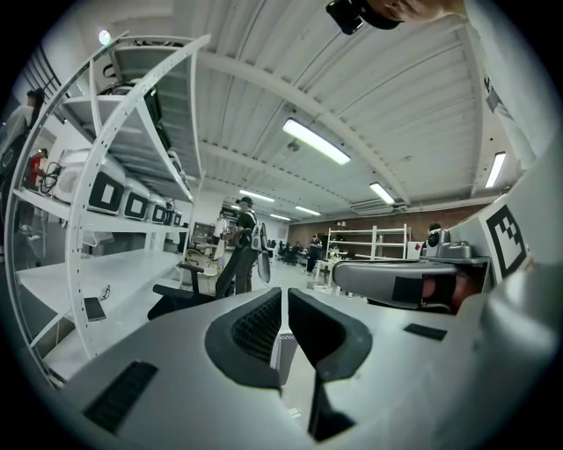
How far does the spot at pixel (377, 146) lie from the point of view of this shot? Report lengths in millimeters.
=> 1813 millimeters.
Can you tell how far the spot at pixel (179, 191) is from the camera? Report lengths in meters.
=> 1.214 meters.
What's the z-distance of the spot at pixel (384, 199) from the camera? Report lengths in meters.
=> 2.877 meters.
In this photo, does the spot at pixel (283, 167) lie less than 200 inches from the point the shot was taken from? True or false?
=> True.
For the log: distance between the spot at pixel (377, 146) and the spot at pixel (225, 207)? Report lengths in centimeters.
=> 548.9 centimeters.
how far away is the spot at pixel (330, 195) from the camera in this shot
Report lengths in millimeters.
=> 4065 millimeters.
